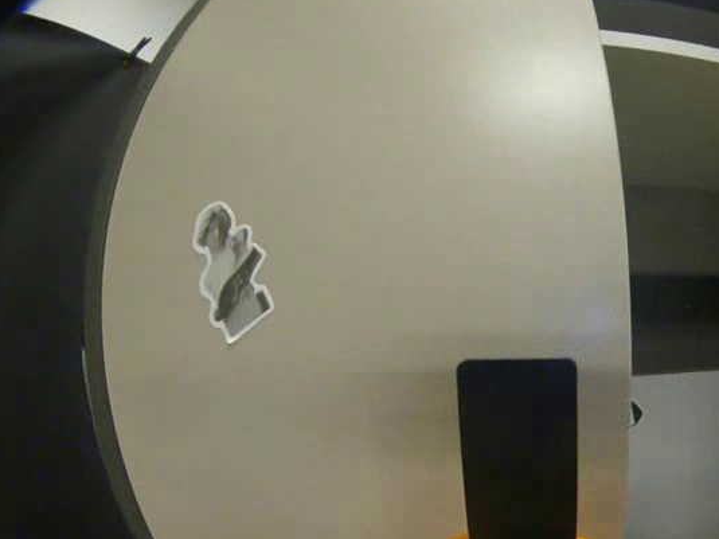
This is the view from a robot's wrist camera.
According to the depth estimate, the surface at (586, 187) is 15.0 centimeters from the camera.
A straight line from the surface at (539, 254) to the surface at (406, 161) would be 6.9 centimeters long.
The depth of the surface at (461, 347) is 15.2 centimeters.
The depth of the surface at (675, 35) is 29.9 centimeters.
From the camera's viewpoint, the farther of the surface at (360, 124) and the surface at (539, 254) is the surface at (360, 124).
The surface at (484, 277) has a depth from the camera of 15.5 centimeters.
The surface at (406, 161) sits 17.2 centimeters from the camera.
